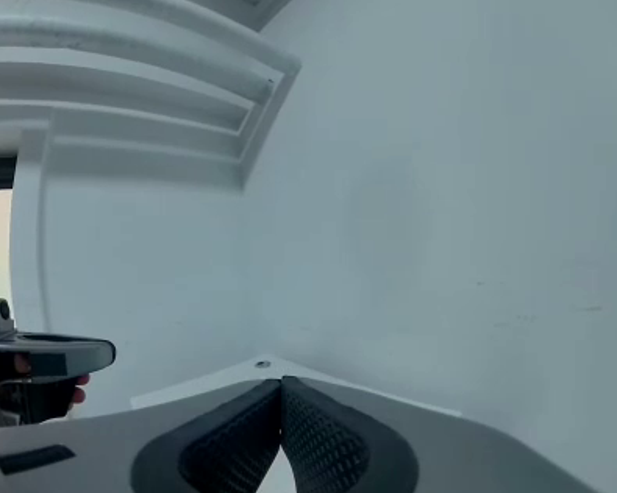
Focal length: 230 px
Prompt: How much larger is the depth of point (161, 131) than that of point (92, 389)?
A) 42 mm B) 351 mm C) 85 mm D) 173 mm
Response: B

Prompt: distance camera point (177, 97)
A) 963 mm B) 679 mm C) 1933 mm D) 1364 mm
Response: A

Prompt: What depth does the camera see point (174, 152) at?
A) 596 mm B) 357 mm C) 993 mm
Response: C

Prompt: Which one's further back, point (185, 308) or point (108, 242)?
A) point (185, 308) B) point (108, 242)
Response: A

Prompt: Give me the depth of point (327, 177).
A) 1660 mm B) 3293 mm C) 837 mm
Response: C

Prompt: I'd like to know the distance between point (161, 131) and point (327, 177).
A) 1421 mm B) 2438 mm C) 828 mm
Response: C

